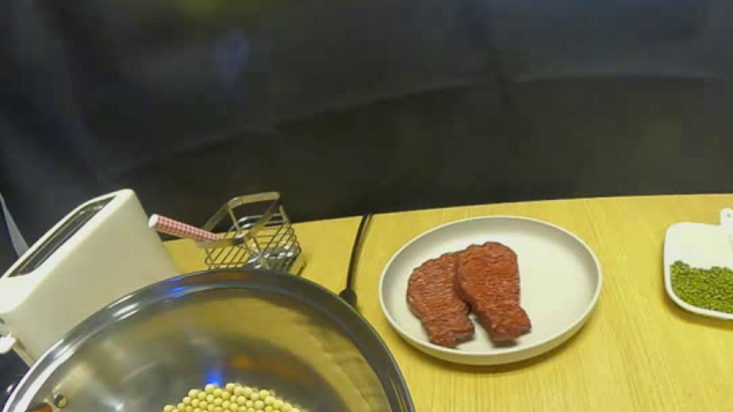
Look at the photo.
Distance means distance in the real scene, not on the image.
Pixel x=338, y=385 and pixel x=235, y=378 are 8 cm apart.
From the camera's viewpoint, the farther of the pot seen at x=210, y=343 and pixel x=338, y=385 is the pot seen at x=210, y=343.
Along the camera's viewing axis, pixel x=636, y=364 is 27 cm out.
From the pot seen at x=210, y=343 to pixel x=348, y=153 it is 40 cm.
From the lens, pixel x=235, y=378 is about 24 cm away.
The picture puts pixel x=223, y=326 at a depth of 25 cm.
